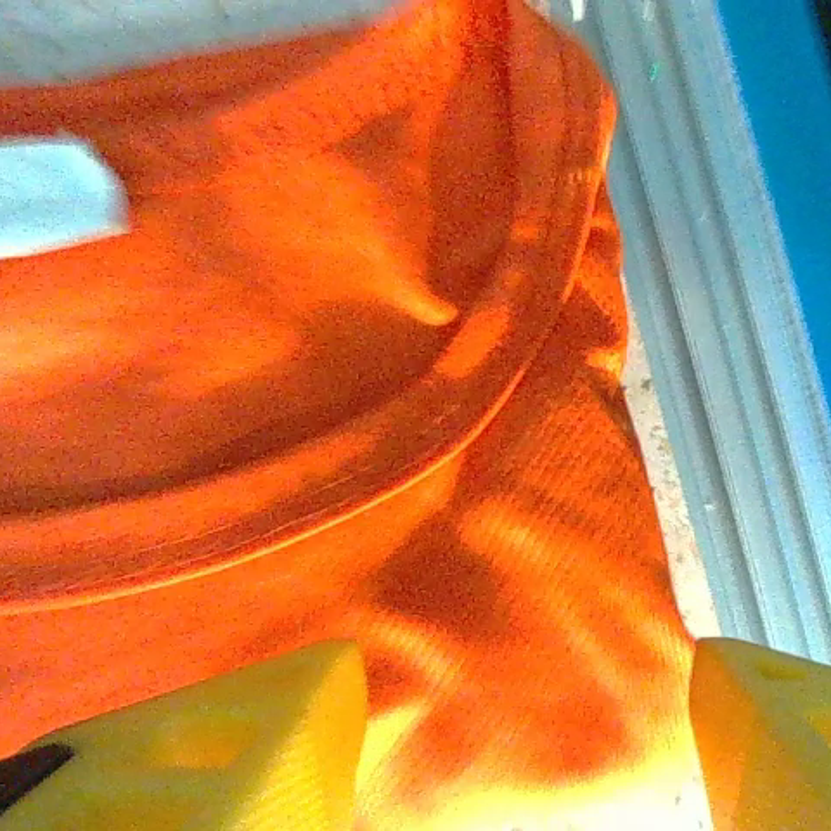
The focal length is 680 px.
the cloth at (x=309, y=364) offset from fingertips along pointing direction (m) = 0.040
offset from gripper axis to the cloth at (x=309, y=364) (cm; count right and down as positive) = -3.7, -3.0
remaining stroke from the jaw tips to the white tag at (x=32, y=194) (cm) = 3.5
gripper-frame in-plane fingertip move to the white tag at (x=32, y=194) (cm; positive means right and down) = -7.3, -5.9
